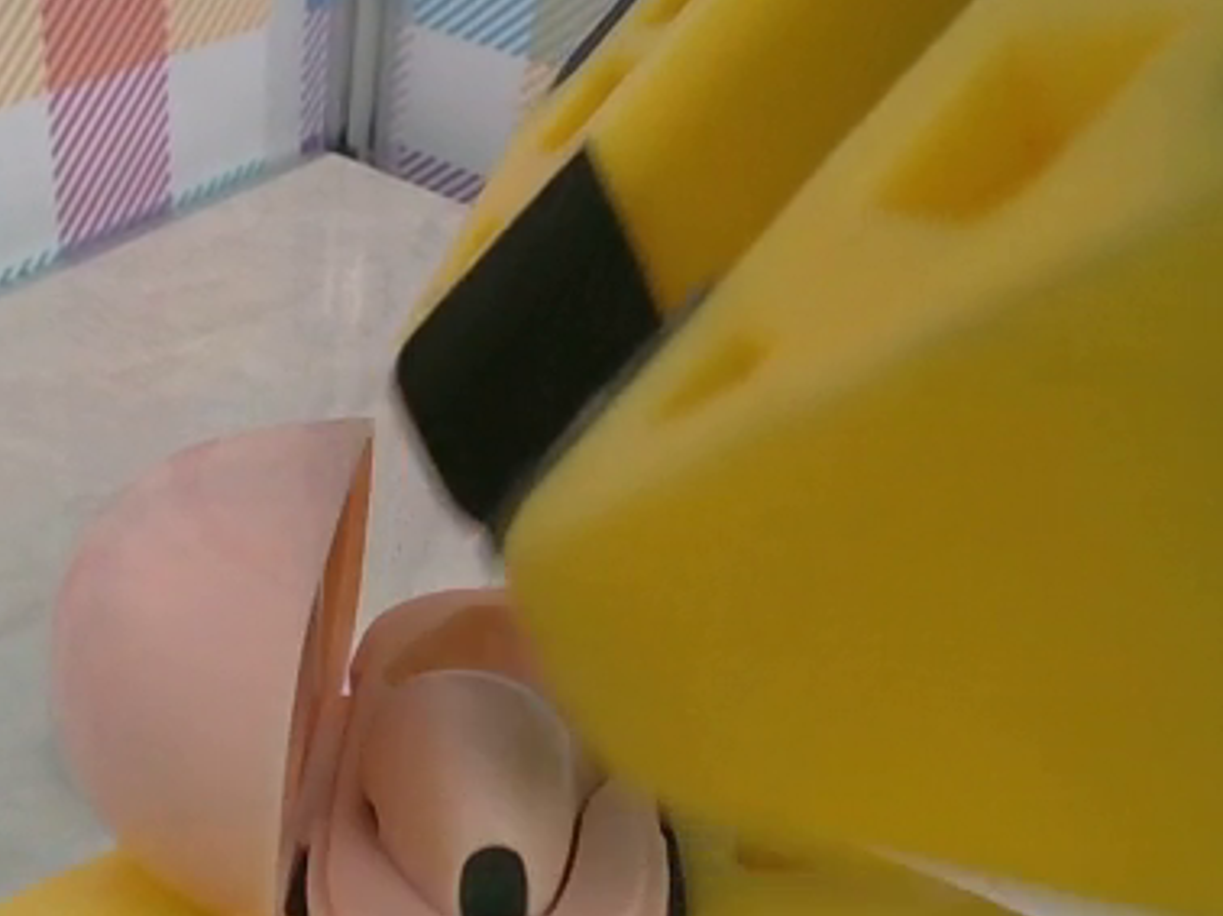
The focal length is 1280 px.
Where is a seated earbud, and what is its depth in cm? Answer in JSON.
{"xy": [473, 771], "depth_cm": 6.8}
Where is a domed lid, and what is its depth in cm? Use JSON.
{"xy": [215, 587], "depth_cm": 6.6}
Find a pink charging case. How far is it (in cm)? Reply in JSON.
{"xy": [215, 684], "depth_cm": 6.3}
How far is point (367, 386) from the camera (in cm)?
60.9
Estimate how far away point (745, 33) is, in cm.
8.7
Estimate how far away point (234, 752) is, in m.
0.06
